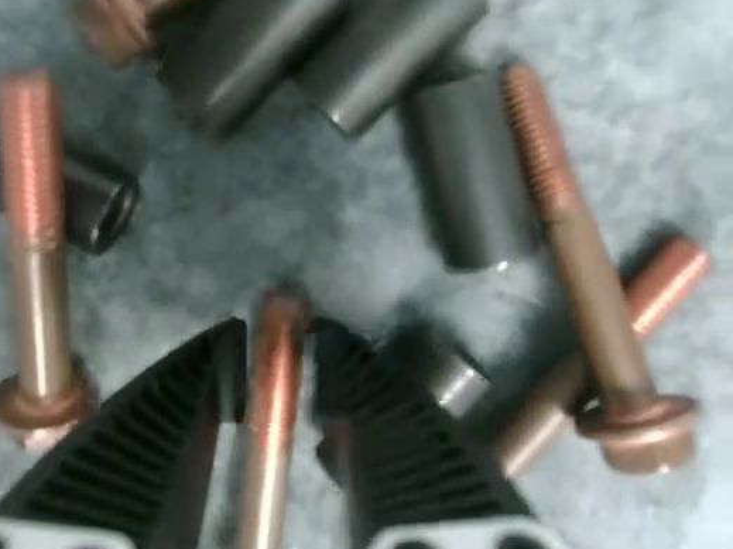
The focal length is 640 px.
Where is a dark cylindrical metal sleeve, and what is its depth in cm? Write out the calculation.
Location: (430, 2)
Opposite edges: (363, 10), (420, 67)
Size in the image = sqrt((420 - 363)^2 + (67 - 10)^2) = 81 px
True size ≈ 1.4 cm
Depth = focal length * true size / size in the image = 640 * 1.4 / 81 = 11.1 cm
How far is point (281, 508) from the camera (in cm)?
12.8
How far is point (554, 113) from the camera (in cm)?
12.0
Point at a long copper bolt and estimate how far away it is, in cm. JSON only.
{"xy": [119, 9], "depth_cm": 11.2}
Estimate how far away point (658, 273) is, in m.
0.118
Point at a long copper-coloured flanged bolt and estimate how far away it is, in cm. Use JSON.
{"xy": [640, 425], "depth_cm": 10.7}
